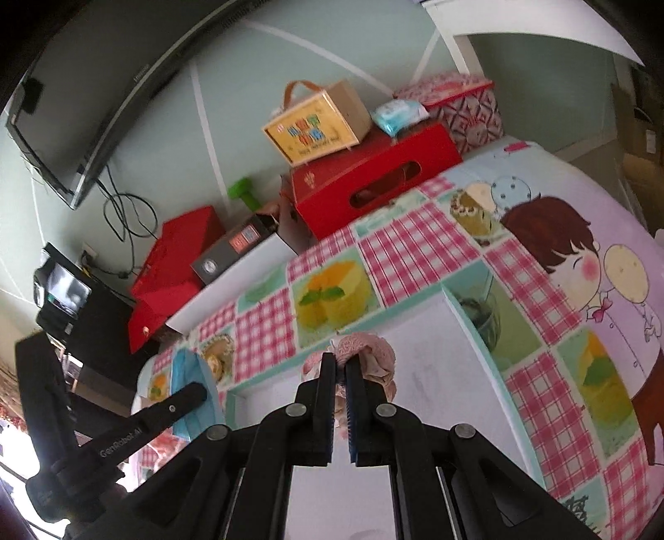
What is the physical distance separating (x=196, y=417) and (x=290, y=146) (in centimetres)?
56.6

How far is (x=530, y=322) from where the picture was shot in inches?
7.06

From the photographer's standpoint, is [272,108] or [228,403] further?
[272,108]

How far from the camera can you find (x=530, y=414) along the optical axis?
14.1 centimetres

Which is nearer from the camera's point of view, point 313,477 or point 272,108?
point 313,477

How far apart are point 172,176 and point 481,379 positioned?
834 millimetres

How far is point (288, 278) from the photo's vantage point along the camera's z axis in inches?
15.80

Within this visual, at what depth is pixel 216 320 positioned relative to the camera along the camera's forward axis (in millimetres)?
459

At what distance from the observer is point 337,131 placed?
1.454 ft

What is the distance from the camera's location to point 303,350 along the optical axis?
12.16 inches

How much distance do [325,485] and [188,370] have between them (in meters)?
0.166

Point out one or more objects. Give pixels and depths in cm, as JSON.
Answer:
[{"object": "pink scrunchie", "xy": [365, 353], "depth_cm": 11.9}]

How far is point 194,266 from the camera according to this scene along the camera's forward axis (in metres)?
0.469

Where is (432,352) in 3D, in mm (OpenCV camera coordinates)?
(88, 55, 220)

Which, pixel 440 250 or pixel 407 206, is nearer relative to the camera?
pixel 440 250

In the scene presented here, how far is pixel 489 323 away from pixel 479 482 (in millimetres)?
196

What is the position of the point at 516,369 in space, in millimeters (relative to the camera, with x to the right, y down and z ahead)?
(151, 64, 168)

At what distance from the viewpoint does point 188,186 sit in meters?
0.616
